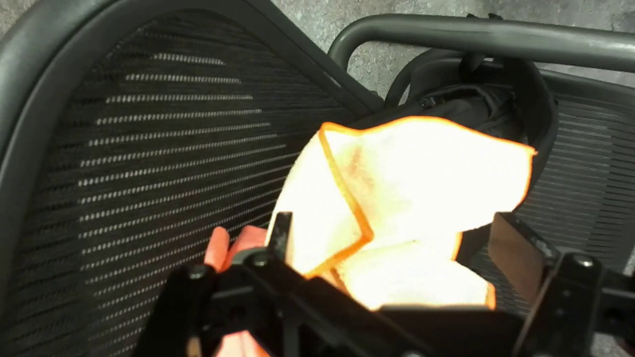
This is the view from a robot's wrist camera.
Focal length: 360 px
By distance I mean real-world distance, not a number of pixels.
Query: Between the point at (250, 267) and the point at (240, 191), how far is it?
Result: Just about 14.1 cm.
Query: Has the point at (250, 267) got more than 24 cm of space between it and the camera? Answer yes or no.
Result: No.
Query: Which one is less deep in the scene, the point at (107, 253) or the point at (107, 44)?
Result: The point at (107, 44) is the nearer one.
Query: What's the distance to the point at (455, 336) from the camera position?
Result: The point at (455, 336) sits about 8.6 cm away.
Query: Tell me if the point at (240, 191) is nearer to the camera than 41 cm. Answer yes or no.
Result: Yes.
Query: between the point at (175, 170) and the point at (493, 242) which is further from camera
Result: I think the point at (175, 170).
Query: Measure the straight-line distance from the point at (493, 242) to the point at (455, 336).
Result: Approximately 8.3 cm.
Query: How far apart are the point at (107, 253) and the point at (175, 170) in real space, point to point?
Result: They're about 5.4 cm apart.
